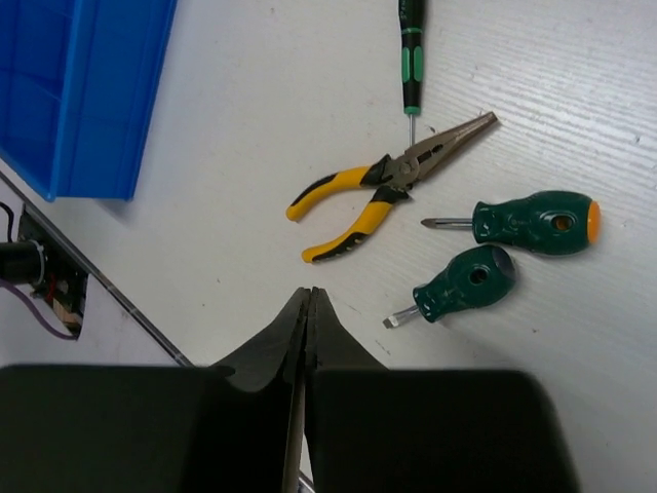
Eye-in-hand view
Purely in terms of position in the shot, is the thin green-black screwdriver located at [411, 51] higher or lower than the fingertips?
Higher
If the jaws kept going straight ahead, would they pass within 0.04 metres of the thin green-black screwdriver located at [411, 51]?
No
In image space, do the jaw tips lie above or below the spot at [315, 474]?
Above
